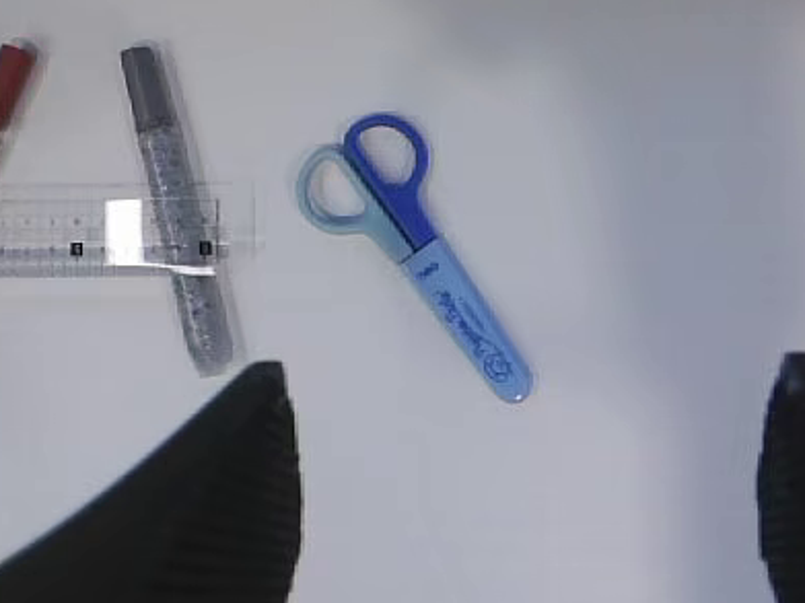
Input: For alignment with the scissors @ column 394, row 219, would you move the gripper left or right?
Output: I'm going with left.
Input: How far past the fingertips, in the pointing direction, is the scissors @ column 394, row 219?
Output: 24.8 centimetres more.
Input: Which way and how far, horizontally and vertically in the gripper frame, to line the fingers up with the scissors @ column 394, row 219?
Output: It's 4.5 centimetres left and 10.3 centimetres down.
